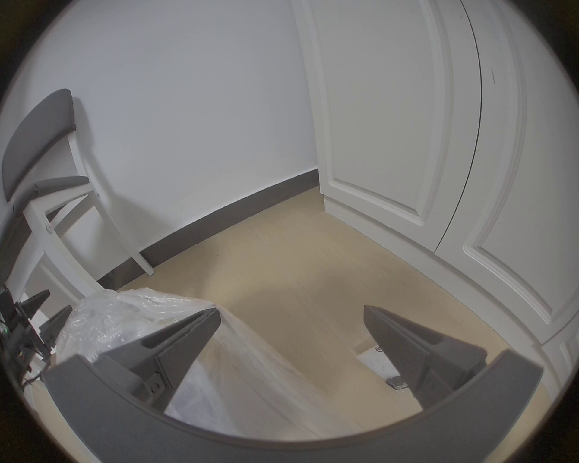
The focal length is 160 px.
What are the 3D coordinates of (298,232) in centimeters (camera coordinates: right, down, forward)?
(3.2, 0.2, 54.0)

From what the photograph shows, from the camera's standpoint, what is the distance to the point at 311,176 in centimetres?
75.1

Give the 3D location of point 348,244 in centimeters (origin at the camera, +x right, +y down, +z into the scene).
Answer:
(18.2, 3.9, 46.0)

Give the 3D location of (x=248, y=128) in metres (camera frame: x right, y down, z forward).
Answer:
(-0.150, -0.379, 0.496)

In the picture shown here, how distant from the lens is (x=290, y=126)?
57.2cm

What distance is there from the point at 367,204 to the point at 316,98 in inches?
12.53

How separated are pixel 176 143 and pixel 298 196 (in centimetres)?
55.5

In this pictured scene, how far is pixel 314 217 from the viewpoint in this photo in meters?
0.596

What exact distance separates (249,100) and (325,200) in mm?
465

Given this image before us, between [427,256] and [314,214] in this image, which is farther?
[314,214]

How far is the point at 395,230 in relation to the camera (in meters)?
0.351

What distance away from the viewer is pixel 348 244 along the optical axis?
460 millimetres

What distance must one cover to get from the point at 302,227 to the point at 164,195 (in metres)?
0.509

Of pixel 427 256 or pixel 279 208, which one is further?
pixel 279 208

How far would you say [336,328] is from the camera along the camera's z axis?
28.7 centimetres

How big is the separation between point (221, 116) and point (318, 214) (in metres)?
0.504

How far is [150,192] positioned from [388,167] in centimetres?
70.0

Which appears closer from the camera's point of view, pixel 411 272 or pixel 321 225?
pixel 411 272

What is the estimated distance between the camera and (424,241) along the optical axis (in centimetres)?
28.1

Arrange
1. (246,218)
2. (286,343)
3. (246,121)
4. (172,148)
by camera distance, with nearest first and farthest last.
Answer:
(286,343), (172,148), (246,121), (246,218)

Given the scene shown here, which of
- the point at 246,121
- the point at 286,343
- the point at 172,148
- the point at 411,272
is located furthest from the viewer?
the point at 246,121

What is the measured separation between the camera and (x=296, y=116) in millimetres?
563

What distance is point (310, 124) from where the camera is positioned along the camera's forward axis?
613 mm
